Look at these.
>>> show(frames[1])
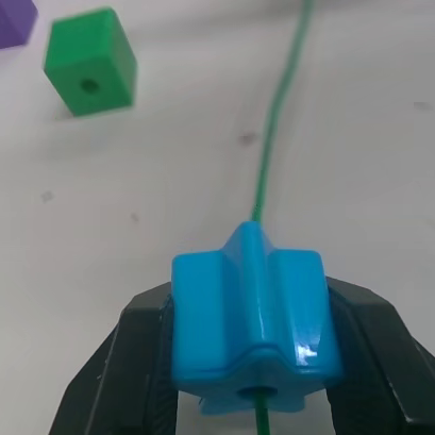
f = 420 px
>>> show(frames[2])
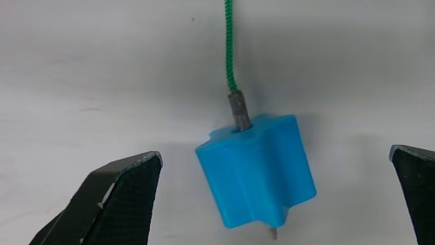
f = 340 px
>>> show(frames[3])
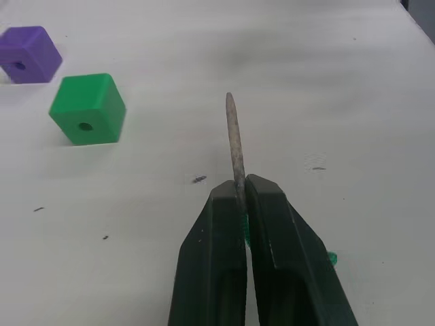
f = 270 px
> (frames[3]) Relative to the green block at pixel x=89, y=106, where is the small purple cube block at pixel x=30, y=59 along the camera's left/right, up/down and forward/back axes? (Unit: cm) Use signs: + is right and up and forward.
-6.1, +4.2, +4.4
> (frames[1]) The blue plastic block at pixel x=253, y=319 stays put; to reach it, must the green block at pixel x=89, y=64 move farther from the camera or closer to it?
closer
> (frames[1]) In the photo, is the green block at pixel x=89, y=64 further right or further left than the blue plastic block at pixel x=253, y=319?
left
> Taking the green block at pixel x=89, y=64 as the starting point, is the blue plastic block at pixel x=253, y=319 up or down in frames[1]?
down
